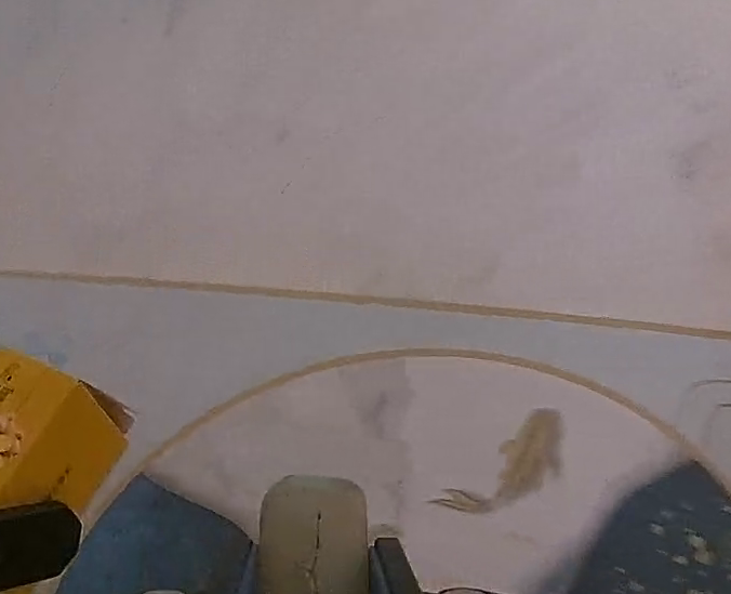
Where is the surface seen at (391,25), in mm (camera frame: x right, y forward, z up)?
(16, 423, 147)

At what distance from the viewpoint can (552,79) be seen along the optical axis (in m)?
0.385

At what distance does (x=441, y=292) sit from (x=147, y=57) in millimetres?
232

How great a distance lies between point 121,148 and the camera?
379mm

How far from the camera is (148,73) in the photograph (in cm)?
41.8

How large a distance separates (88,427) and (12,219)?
0.216 metres

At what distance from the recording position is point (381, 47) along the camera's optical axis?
410 millimetres

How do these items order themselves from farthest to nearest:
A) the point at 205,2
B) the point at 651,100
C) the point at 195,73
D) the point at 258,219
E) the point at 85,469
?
the point at 205,2 → the point at 195,73 → the point at 651,100 → the point at 258,219 → the point at 85,469

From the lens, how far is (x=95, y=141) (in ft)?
1.265

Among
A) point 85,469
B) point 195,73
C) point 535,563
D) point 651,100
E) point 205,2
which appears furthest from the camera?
point 205,2

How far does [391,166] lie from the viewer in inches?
13.93

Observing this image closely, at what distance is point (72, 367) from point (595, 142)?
245mm

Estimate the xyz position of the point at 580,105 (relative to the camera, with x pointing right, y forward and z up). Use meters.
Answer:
(0.103, 0.371, 0.092)

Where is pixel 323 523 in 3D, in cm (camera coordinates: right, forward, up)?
(-0.7, 14.0, -4.0)

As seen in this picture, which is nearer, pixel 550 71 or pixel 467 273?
pixel 467 273

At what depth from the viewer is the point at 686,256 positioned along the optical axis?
31.0 centimetres

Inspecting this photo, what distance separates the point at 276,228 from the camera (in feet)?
1.102

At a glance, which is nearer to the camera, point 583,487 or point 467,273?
point 583,487

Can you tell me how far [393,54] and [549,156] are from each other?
106 mm

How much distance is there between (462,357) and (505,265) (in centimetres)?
4.7

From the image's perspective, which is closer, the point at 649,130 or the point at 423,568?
the point at 423,568

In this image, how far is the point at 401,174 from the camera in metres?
0.349

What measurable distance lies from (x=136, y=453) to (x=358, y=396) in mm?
81
